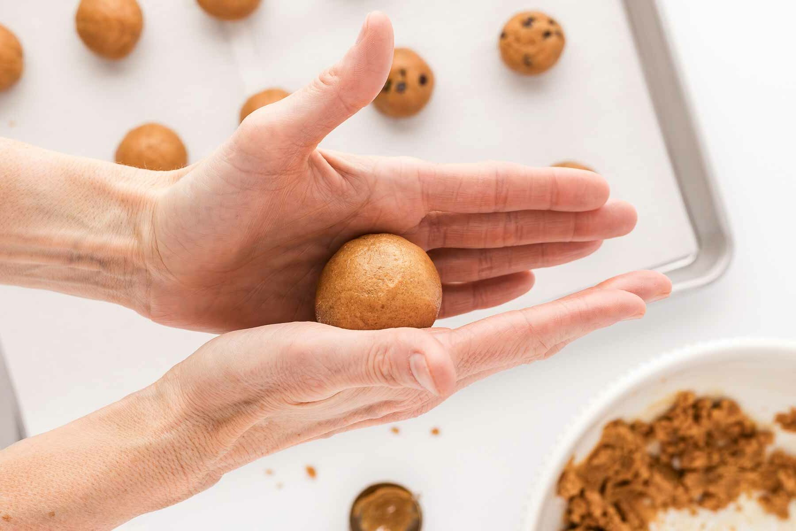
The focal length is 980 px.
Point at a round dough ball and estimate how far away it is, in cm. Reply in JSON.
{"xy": [379, 285], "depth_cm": 35.0}
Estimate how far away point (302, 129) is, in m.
0.327
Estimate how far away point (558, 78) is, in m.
0.498
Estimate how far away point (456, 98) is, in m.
0.496
